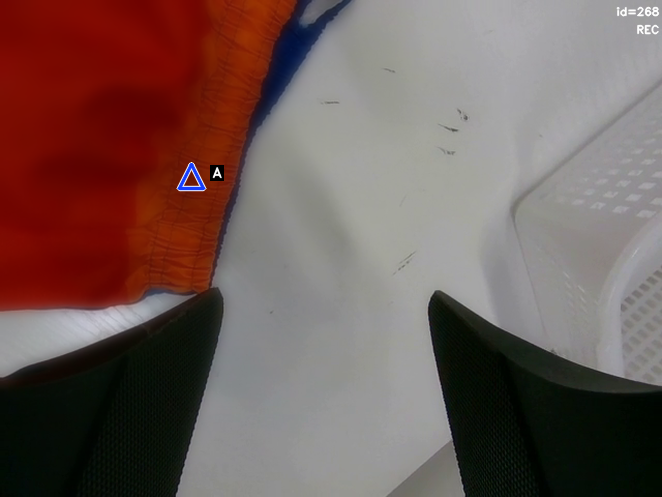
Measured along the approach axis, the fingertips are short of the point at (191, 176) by four centimetres.
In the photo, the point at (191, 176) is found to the left of the gripper.
